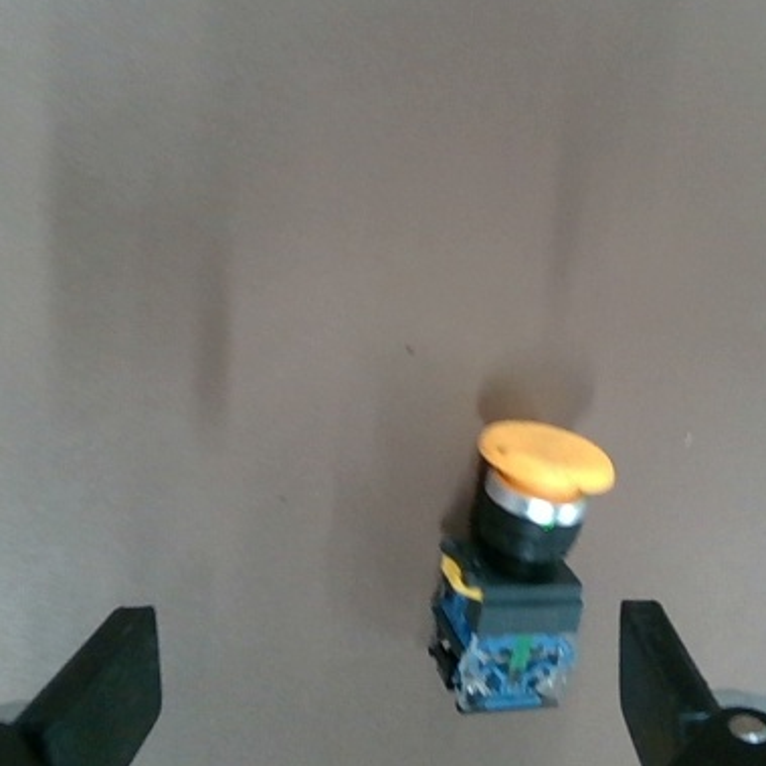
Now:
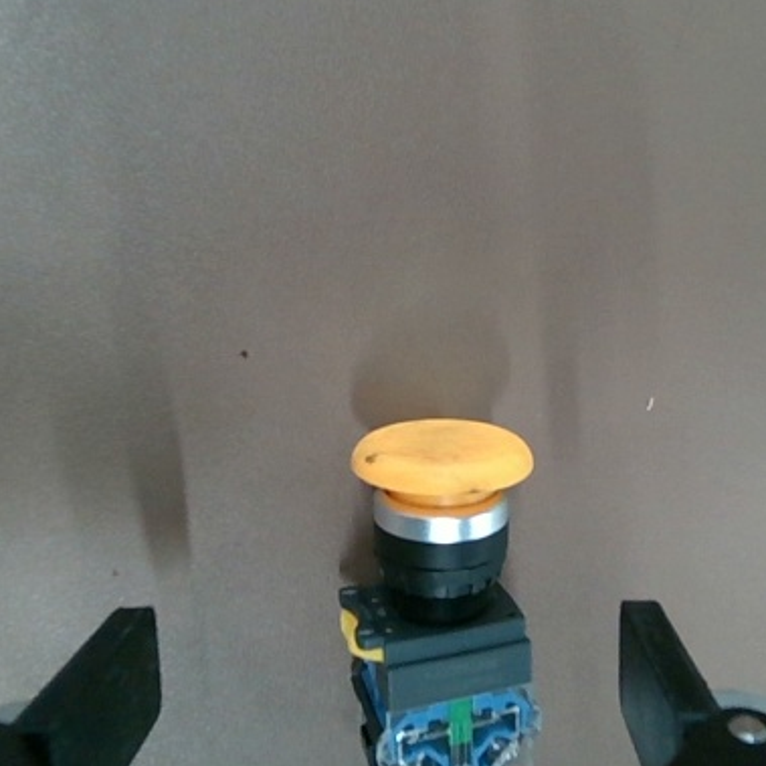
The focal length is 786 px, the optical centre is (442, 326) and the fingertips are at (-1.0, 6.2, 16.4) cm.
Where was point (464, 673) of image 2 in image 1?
[532, 617]
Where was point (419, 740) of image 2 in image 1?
[490, 660]
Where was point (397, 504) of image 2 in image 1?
[507, 483]
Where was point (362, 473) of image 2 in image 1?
[491, 458]
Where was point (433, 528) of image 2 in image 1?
[531, 507]
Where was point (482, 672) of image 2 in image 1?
[544, 618]
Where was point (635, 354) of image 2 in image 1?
[686, 400]
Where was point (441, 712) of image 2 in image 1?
[510, 643]
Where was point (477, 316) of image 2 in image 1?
[578, 353]
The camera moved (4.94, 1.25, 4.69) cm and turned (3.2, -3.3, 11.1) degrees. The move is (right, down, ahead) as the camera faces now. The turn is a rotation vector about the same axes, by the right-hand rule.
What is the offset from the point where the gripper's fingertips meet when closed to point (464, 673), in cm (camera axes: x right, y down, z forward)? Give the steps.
Match in image 1: (532, 617)
Lens distortion: small
With the camera's turn undone = (532, 617) rotated by (-3.2, 3.3, -11.1) degrees = (641, 643)
Parallax in x = 641 - 464 = 177 px
Pixels from centre = 641 - 442 = 199 px
Depth = (focal length * move right - pixels from centre * move ahead) / parallax = (786 * 4.94 - 199 * 4.69) / 177 = (3882.84 - 933.31) / 177 = 2949.53 / 177 = 16.7 cm
Right of the camera = (x - centre x) * depth / focal length = (464 - 442) * 16.7 / 786 = 0.5 cm
Down from the camera = (y - centre y) * depth / focal length = (673 - 326) * 16.7 / 786 = 7.4 cm
From the fingertips = (right, down, depth) - fingertips = (0.5, 7.4, 16.7) - (-1.0, 6.2, 16.4) = (1.5, 1.2, 0.3) cm
Between the fingers? maybe
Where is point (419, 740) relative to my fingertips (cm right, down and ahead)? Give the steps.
Match in image 1: (490, 660)
Lens distortion: small
With the camera's turn undone = (490, 660) rotated by (-3.2, 3.3, -11.1) degrees = (607, 695)
Parallax in x = 607 - 419 = 188 px
Pixels from centre = 607 - 442 = 165 px
Depth = (focal length * move right - pixels from centre * move ahead) / parallax = (786 * 4.94 - 165 * 4.69) / 188 = (3882.84 - 773.85) / 188 = 3108.99 / 188 = 16.5 cm
Right of the camera = (x - centre x) * depth / focal length = (419 - 442) * 16.5 / 786 = -0.5 cm
Down from the camera = (y - centre y) * depth / focal length = (740 - 326) * 16.5 / 786 = 8.7 cm
From the fingertips = (right, down, depth) - fingertips = (-0.5, 8.7, 16.5) - (-1.0, 6.2, 16.4) = (0.5, 2.5, 0.1) cm
Between the fingers? no
